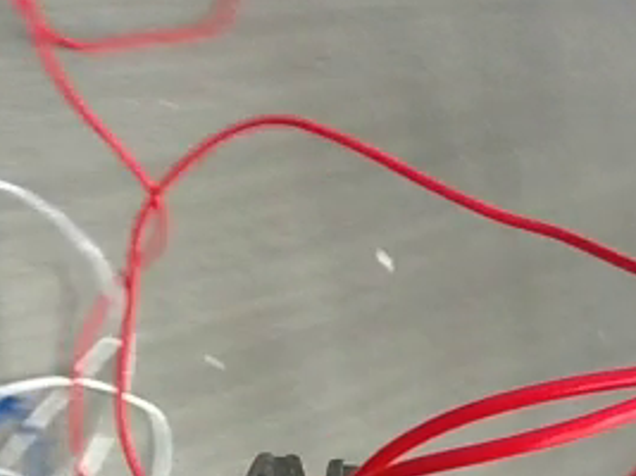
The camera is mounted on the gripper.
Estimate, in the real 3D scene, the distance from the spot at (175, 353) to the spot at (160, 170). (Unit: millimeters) 54 millimeters
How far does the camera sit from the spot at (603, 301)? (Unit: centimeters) 41.7 centimeters
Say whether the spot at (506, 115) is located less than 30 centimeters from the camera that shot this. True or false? False
